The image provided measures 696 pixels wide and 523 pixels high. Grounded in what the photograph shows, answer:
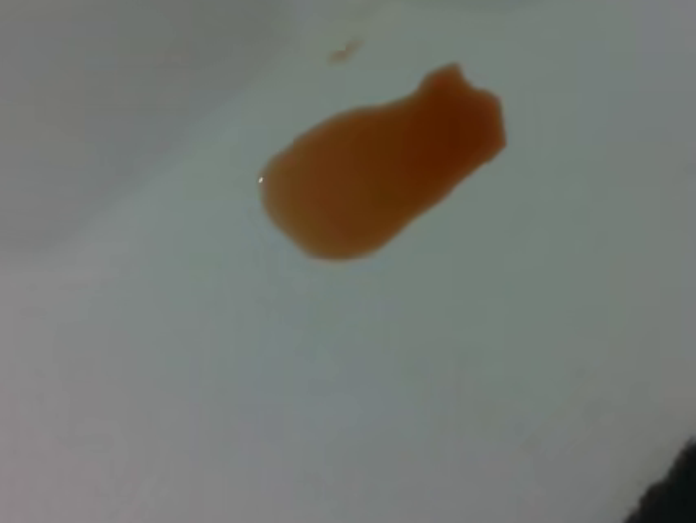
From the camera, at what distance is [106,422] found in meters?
0.240

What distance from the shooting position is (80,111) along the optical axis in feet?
0.913

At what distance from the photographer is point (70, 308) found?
254 mm

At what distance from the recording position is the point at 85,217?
0.264m

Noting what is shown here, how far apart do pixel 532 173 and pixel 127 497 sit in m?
0.126

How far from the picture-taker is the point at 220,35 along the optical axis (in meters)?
0.284

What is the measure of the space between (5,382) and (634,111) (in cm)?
17.3

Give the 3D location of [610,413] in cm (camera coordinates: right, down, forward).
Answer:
(6.1, 3.5, 22.7)

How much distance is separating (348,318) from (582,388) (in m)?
0.059

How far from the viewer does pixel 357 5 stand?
0.282 metres

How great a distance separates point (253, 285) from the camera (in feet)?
0.820

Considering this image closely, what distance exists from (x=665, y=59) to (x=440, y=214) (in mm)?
76

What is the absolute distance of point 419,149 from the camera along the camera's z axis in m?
0.260

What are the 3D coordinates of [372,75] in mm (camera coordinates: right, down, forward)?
(7, -51, 272)

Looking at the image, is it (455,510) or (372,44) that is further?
(372,44)

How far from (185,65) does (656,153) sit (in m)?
0.132

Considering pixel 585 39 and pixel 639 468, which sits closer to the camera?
pixel 639 468

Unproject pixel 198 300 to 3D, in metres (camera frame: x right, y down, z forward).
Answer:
(-0.037, 0.010, 0.250)

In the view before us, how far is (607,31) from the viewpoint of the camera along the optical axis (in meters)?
0.269

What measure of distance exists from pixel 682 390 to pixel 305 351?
0.293ft
